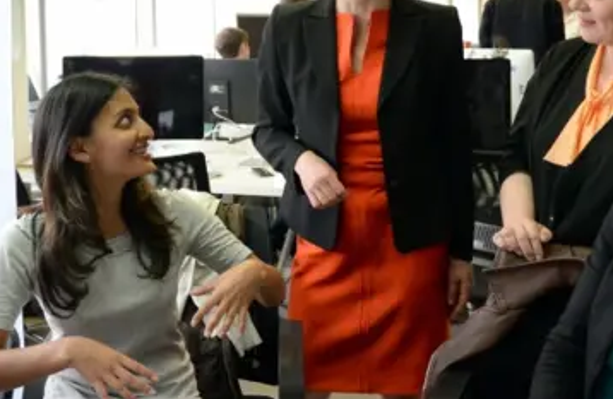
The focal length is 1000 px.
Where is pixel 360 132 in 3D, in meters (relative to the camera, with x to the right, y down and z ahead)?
(0.13, -0.15, 2.31)

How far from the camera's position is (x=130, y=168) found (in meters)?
2.08

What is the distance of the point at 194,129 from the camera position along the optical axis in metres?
4.68

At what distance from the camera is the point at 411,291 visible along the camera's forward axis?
2369 mm

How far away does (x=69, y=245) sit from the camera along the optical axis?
2.01 metres

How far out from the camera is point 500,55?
18.0 ft

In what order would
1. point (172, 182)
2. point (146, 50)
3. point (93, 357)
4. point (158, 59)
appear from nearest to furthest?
point (93, 357)
point (172, 182)
point (158, 59)
point (146, 50)

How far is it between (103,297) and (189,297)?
15.3 inches

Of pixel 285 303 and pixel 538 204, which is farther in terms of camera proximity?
pixel 285 303

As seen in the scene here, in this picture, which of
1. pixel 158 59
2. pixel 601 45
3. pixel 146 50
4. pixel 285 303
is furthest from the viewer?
pixel 146 50

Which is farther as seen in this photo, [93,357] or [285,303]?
[285,303]

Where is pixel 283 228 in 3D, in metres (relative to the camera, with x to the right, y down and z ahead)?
(-0.06, 0.08, 2.64)

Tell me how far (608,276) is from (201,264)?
3.45 feet

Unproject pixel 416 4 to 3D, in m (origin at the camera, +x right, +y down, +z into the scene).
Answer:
(0.26, -0.46, 2.35)

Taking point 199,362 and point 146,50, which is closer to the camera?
point 199,362

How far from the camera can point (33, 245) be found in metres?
2.03

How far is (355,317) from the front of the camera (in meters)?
2.40

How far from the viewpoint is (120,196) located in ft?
7.02

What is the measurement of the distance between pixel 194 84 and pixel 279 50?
7.44 ft

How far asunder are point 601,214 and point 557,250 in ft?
0.39

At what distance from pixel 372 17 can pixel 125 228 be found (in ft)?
2.45

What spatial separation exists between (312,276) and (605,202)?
0.74 m

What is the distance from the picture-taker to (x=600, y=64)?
2.12 meters
